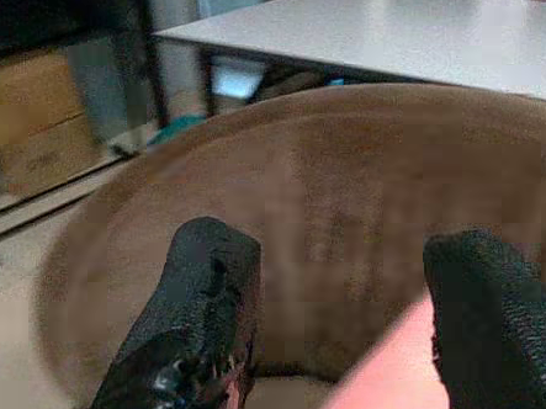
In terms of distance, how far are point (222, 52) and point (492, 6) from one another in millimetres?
561

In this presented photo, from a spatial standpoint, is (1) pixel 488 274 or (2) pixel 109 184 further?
(2) pixel 109 184

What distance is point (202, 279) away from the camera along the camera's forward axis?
0.244 feet

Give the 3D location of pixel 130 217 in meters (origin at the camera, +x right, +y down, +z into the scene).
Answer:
(-0.158, 0.015, 0.569)

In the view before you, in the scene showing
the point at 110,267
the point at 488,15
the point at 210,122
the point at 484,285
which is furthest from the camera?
the point at 488,15

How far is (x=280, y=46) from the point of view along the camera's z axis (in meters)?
0.807

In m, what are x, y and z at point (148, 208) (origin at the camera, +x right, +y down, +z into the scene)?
(-0.139, 0.005, 0.574)

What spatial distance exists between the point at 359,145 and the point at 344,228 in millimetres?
97

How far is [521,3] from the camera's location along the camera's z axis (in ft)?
3.316

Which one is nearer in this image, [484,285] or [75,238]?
[484,285]

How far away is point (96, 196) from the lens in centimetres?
59.9

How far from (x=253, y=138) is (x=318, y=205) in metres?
0.113

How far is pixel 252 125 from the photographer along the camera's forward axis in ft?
2.028

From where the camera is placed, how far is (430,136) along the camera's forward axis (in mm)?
551

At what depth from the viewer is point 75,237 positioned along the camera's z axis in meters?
0.575

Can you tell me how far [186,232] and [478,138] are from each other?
502mm

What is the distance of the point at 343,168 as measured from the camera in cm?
58.0

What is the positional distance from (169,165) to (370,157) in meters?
0.234

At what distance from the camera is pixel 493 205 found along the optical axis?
508 mm

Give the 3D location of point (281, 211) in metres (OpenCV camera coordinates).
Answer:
(0.011, 0.008, 0.596)

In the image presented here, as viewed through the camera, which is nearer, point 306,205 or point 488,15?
point 306,205

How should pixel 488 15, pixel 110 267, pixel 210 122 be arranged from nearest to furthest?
pixel 110 267, pixel 210 122, pixel 488 15

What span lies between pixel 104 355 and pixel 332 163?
334 millimetres
